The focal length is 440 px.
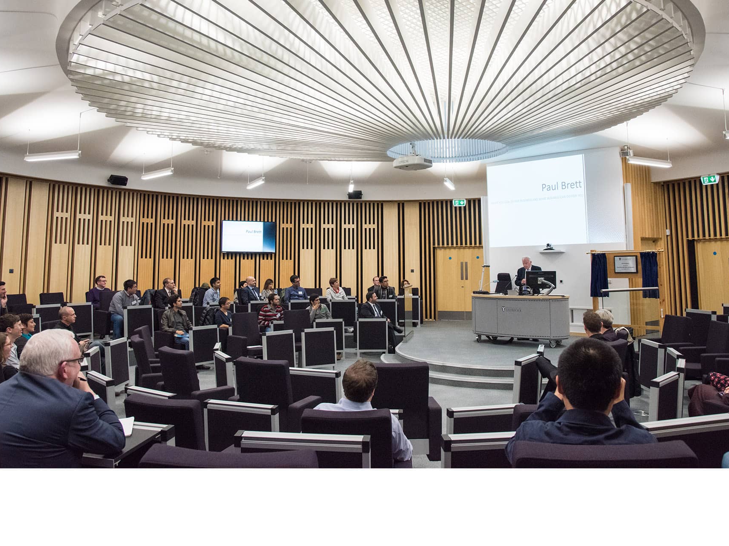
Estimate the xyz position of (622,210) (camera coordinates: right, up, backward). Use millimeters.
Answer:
(6072, 1467, -10508)

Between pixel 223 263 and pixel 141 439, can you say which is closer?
pixel 141 439

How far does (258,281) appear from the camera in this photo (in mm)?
14495

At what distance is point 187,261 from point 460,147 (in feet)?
29.3

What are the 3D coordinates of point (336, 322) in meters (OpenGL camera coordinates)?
(-0.49, -0.86, -7.68)

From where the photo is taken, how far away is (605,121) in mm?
7595

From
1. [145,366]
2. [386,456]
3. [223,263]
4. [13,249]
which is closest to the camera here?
[386,456]

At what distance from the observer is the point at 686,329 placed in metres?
6.13

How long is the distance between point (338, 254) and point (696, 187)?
10419mm

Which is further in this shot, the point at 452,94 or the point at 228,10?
the point at 452,94

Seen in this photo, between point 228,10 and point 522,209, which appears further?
point 522,209

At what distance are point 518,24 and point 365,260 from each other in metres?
10.9

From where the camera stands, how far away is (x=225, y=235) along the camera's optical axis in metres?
13.9

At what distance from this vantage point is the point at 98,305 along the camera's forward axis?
9692mm

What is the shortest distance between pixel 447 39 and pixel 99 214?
11110 millimetres

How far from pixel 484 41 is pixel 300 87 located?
2.24m

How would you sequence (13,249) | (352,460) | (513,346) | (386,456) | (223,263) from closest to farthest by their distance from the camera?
(352,460), (386,456), (513,346), (13,249), (223,263)

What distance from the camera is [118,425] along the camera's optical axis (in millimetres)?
1908

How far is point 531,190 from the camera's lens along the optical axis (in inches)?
441

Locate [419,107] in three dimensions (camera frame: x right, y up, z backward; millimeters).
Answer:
(764, 2320, -6200)

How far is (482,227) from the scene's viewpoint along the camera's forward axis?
14.0 m

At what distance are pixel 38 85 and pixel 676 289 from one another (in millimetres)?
15280

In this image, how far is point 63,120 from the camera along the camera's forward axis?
8.46 m
